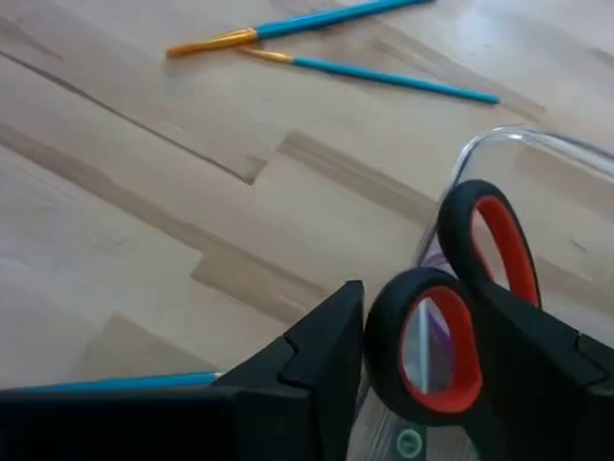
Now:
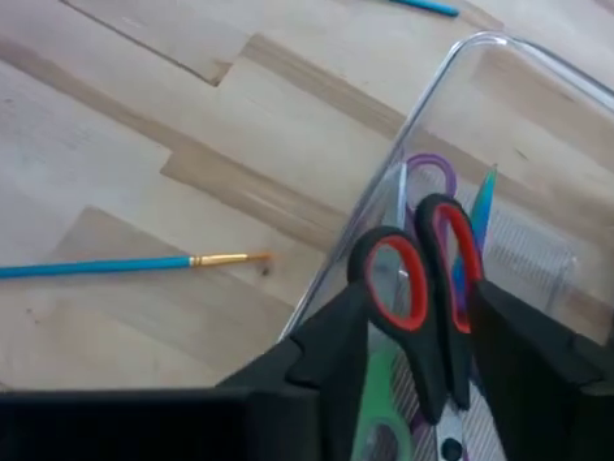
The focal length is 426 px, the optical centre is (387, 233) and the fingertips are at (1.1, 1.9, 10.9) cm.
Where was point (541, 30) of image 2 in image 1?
[586, 113]
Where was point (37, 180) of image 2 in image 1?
[65, 286]
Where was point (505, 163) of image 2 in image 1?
[558, 255]
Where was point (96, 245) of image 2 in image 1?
[119, 357]
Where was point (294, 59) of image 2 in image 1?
[331, 153]
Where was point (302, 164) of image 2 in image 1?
[338, 263]
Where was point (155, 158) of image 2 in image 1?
[186, 261]
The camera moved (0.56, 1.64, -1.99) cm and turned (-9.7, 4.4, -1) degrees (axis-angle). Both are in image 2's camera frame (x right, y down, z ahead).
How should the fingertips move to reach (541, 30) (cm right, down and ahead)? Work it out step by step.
Match in image 1: (586, 113)
Lens distortion: small
Corrected for the turn = (586, 113) rotated by (9.7, -4.4, 1) degrees = (561, 39)
Disparity in x = 561 − 541 = 20 px
Pixels from centre = 561 − 387 = 174 px
Depth = (focal length × move right − pixels from centre × move ahead) ÷ disparity = (426 × 0.56 − 174 × (-1.99)) ÷ 20 = (238.56 − (-346.26)) ÷ 20 = 584.82 ÷ 20 = 29.2 cm
Right of the camera ≈ 10.7 cm
Down from the camera ≈ -14.0 cm
From the fingertips = (right, down, depth) − fingertips = (10.7, -14.0, 29.2) − (1.1, 1.9, 10.9) = (9.6, -15.9, 18.3) cm
Would closing now pinch that exact spot? no
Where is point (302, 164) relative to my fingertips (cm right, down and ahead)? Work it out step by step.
Match in image 1: (338, 263)
Lens distortion: small
Corrected for the turn = (338, 263) rotated by (9.7, -4.4, 1) degrees = (304, 189)
Disparity in y = 189 − 164 = 25 px
Pixels from centre = 189 − 233 = -44 px
Depth = (focal length × move down − pixels from centre × move ahead) ÷ disparity = (426 × 1.64 − (-44) × (-1.99)) ÷ 25 = (698.64 − 87.56) ÷ 25 = 611.08 ÷ 25 = 24.4 cm
Right of the camera = (x − centre x) × depth ÷ focal length = (302 − 387) × 24.4 ÷ 426 = -4.9 cm
Down from the camera = (y − centre y) × depth ÷ focal length = (164 − 233) × 24.4 ÷ 426 = -4.0 cm
From the fingertips = (right, down, depth) − fingertips = (-4.9, -4.0, 24.4) − (1.1, 1.9, 10.9) = (-6.0, -5.9, 13.5) cm
Would closing now pinch that exact spot? no
